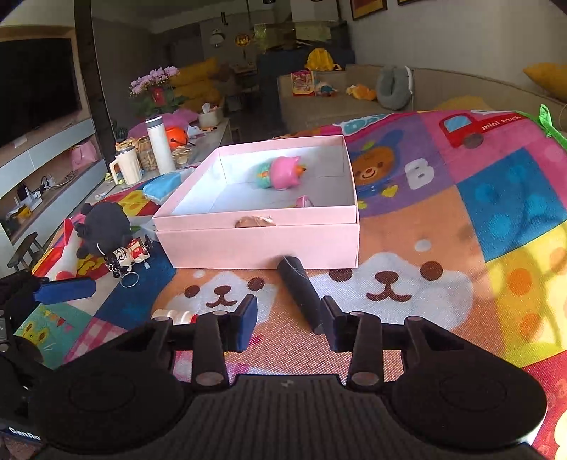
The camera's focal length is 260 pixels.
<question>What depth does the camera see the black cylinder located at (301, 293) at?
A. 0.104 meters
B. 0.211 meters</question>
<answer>B</answer>
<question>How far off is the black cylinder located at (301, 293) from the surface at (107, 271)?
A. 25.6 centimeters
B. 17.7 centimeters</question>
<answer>A</answer>
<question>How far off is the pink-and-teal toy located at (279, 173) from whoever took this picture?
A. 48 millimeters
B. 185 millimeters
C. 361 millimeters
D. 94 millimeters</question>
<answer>C</answer>
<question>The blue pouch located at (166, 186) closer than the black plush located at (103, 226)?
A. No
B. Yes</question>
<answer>A</answer>
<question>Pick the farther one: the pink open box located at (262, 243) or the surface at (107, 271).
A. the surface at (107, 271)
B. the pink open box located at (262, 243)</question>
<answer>A</answer>
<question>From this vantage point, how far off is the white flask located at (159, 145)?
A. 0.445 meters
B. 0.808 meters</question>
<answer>B</answer>
